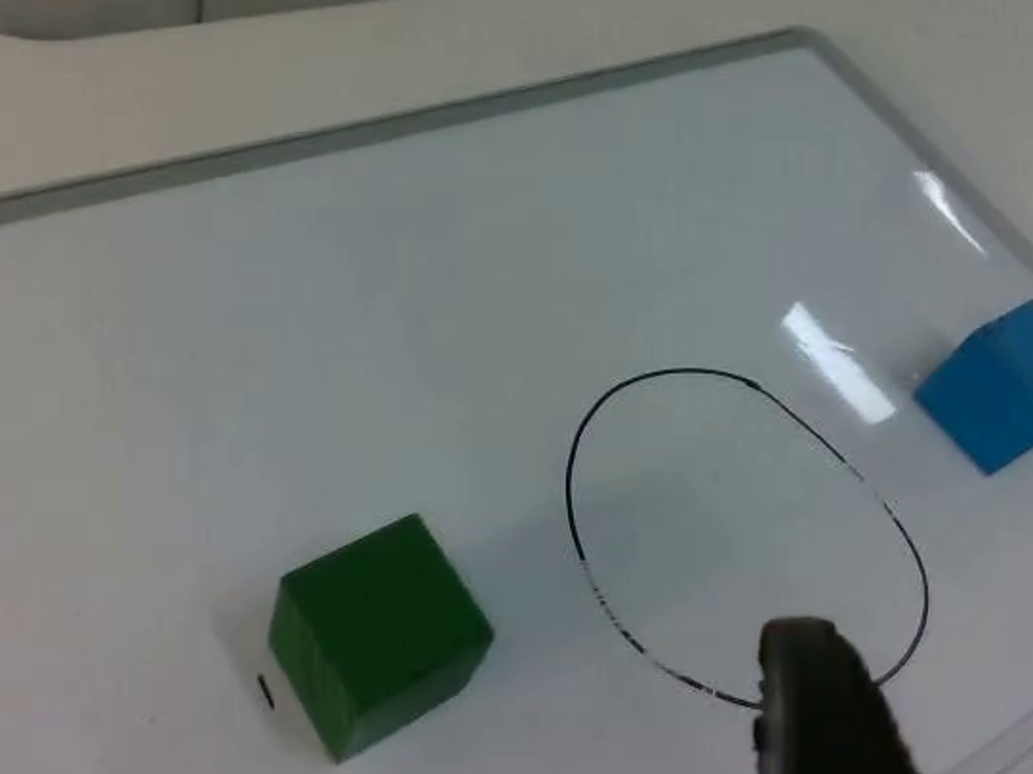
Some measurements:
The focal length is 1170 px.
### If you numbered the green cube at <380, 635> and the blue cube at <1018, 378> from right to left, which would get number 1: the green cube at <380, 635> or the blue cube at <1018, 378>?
the blue cube

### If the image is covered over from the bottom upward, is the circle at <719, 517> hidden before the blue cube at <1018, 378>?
yes

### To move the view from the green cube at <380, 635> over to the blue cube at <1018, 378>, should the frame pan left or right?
right

